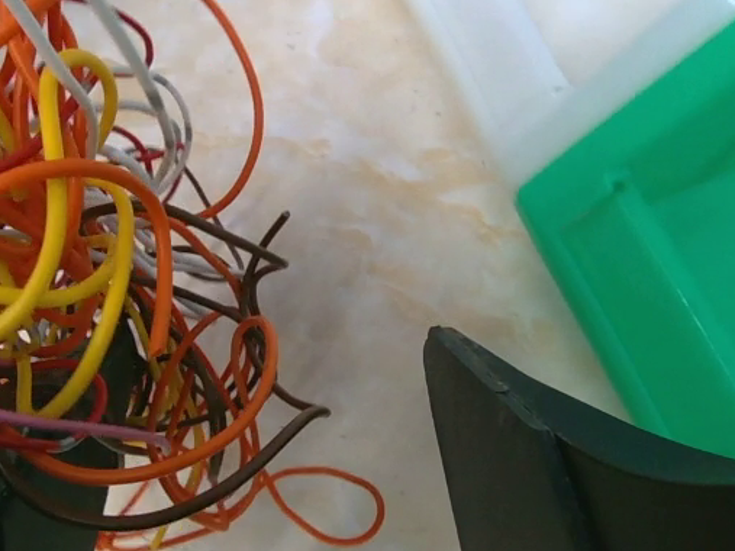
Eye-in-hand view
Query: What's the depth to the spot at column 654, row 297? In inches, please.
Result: 5.8
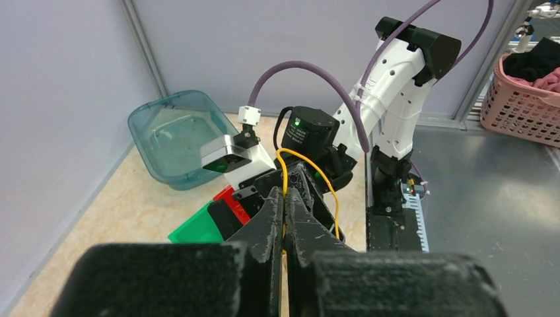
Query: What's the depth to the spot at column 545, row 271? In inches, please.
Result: 23.2
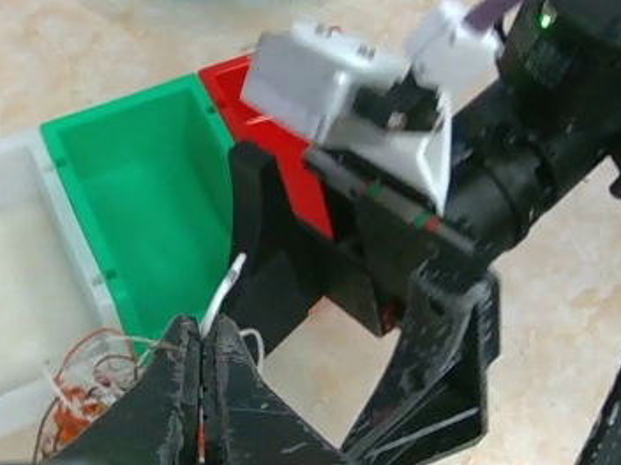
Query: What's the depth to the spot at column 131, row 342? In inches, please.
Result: 18.9
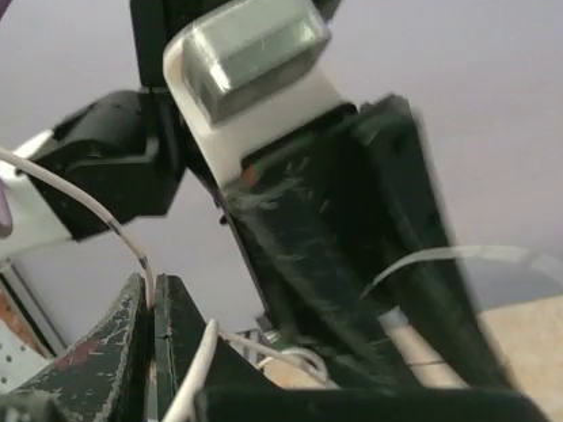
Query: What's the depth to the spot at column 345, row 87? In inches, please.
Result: 25.6
